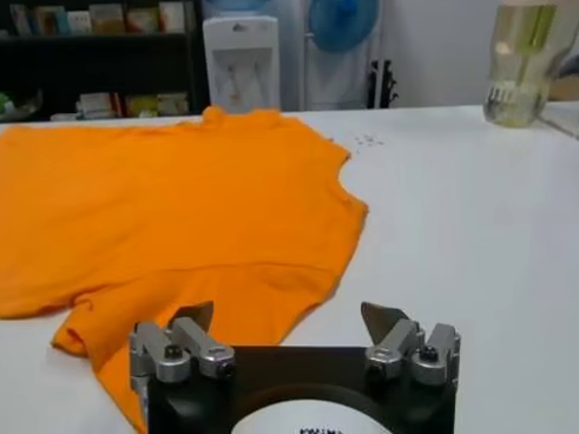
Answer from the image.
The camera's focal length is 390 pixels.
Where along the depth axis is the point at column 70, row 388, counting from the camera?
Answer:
Around 8.8 in
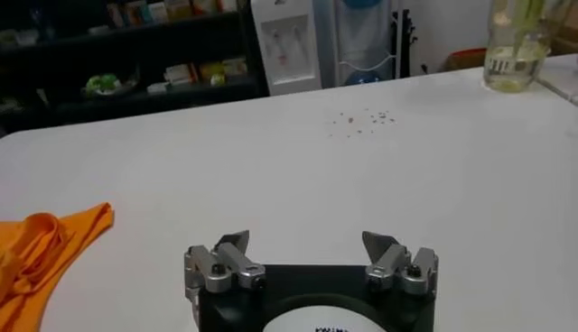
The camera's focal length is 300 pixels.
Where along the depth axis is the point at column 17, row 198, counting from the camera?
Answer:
Around 20.3 in
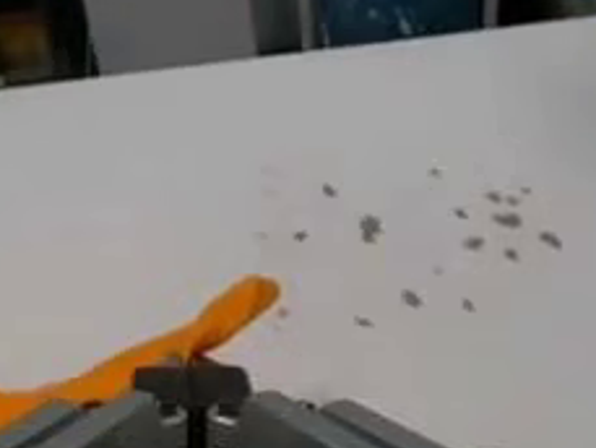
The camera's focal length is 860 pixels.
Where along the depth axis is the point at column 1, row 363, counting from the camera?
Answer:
Around 13.0 in
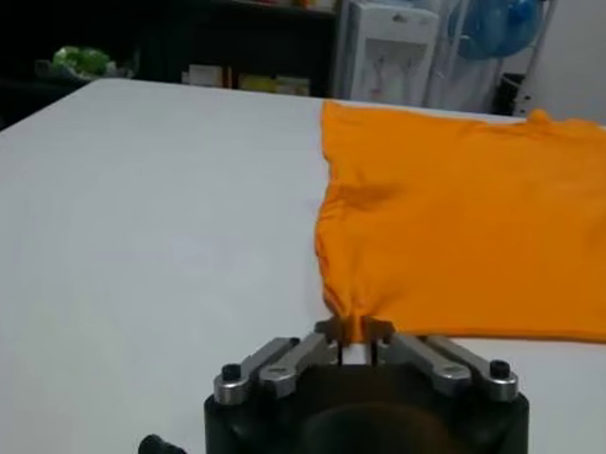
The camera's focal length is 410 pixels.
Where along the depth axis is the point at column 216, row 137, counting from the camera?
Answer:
Around 18.1 in
